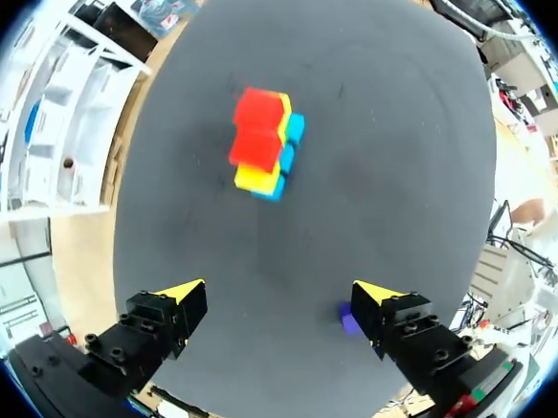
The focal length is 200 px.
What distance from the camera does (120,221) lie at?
29.5cm

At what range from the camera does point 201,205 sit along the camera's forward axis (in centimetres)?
27.2

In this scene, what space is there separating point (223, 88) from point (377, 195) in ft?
0.90

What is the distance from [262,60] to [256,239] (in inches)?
10.75

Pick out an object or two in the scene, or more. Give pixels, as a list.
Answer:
- purple cube (346, 319)

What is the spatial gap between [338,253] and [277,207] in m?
0.10

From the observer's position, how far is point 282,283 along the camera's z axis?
0.26m

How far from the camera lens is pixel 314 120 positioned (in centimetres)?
24.8

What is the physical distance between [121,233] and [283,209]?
0.31 m

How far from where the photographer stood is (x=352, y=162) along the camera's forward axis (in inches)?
9.62

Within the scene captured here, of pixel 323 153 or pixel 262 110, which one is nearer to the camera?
pixel 262 110

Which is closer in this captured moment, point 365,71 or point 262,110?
point 262,110

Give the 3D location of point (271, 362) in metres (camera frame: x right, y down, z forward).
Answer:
(-0.012, 0.260, 0.270)

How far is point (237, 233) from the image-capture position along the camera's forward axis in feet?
0.88

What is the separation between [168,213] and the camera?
280 mm

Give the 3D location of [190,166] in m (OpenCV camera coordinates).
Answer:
(-0.129, -0.062, 0.272)

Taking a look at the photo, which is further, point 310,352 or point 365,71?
point 310,352

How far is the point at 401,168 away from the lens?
235 millimetres
